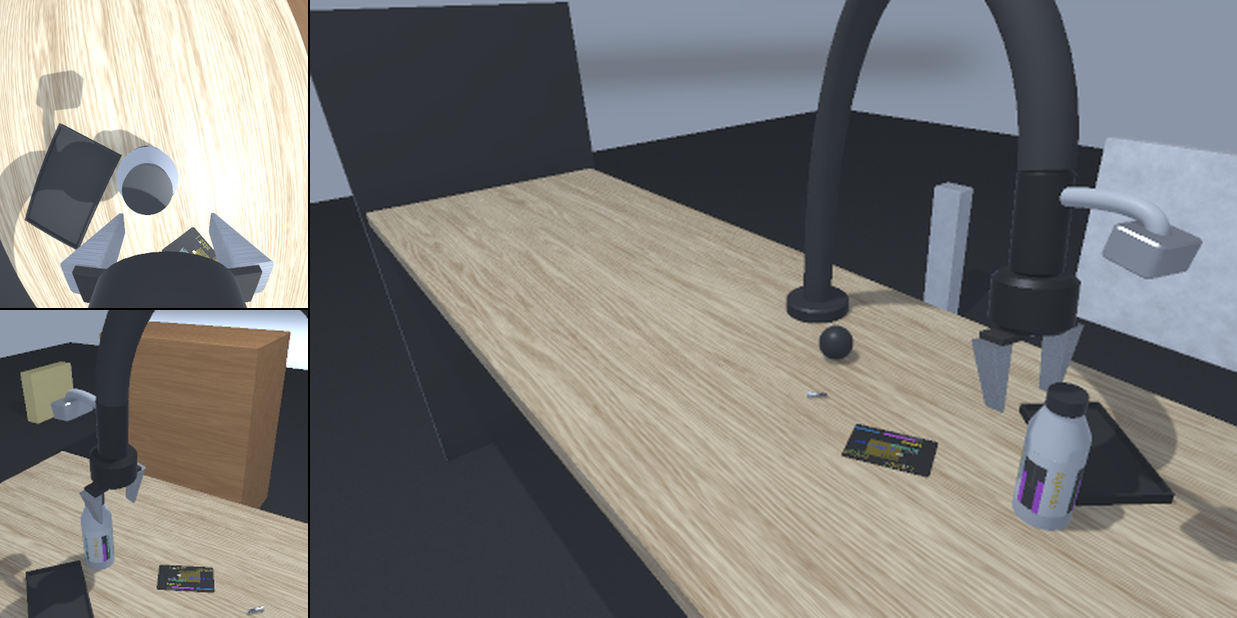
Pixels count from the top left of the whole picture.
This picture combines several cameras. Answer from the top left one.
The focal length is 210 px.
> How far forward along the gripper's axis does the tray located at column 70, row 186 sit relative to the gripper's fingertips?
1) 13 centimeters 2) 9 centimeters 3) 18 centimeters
2)
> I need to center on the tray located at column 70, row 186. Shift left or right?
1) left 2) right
1)
